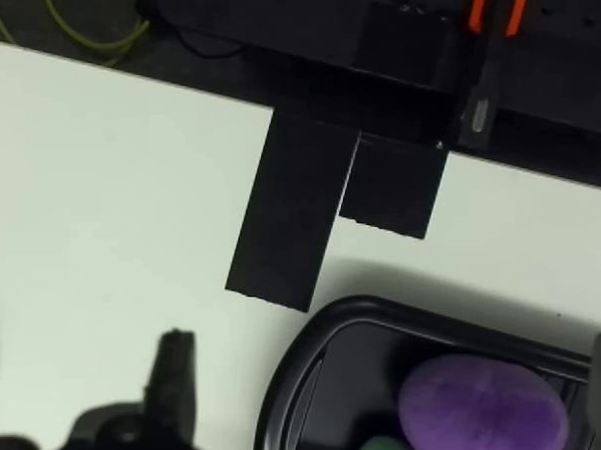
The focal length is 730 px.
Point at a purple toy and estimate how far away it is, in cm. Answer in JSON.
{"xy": [481, 409], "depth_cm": 36.1}
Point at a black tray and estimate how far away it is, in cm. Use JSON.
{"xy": [367, 337], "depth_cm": 41.8}
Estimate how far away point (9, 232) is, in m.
0.440
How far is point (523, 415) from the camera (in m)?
0.358
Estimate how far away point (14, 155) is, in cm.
43.5
